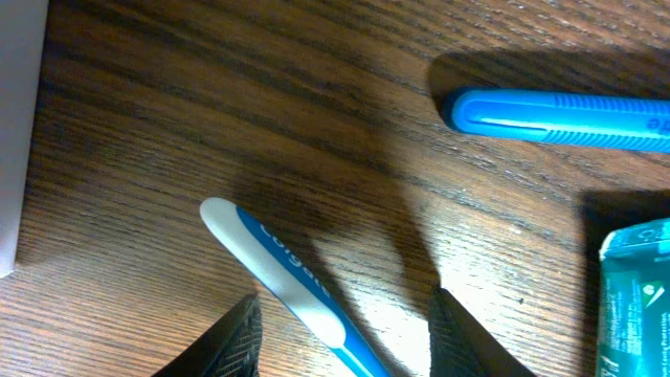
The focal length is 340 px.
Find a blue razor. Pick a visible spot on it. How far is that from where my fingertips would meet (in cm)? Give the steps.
Where the fingertips would meet: at (331, 312), depth ≈ 9.5 cm
Blue razor: at (548, 116), depth ≈ 6.9 cm
Ahead = object depth − fingertip depth = 6.9 − 9.5 = -2.6 cm
Right of the fingertips ≈ 4.4 cm
Down from the fingertips ≈ -4.9 cm
Total distance = √(ahead² + right² + down²) = √((-2.6)² + 4.4² + (-4.9)²) = 7.1 cm
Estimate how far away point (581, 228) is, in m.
0.09
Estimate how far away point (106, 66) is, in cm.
7.7
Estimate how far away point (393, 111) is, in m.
0.08
